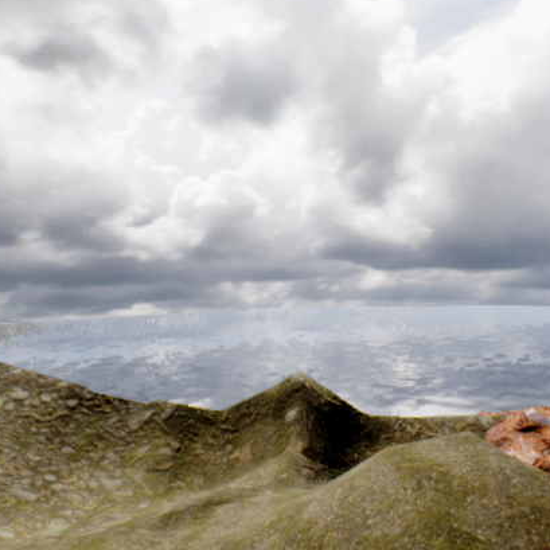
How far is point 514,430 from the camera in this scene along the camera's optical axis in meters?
27.8

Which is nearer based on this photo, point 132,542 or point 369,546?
point 369,546

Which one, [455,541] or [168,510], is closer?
[455,541]

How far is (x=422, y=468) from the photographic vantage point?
10.5 meters

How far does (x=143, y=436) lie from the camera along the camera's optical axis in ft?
94.4

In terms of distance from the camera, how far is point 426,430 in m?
30.5

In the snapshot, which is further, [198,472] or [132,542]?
[198,472]

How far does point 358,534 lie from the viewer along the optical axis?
9.40 m

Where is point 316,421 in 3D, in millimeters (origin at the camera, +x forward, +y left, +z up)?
(28702, -2557, -9183)

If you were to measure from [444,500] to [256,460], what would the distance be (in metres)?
19.2

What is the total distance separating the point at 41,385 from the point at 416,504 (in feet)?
93.7

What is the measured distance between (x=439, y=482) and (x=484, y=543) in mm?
1666

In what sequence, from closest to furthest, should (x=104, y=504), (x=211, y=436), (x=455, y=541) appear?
(x=455, y=541) → (x=104, y=504) → (x=211, y=436)

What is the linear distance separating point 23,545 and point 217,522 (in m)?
5.99

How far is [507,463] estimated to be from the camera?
10.1 m

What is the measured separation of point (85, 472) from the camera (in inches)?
987

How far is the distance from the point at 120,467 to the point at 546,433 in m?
25.1

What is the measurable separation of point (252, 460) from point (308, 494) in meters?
12.9

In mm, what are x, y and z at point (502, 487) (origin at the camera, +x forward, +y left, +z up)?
(9473, -4607, -4278)

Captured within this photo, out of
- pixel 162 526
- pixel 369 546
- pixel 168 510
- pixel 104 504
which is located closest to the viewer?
pixel 369 546

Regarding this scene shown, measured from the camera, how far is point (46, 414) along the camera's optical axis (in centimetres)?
2825

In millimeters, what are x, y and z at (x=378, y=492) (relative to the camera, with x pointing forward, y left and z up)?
(10240, -2264, -4777)

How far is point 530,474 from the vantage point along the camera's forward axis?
9.82 meters
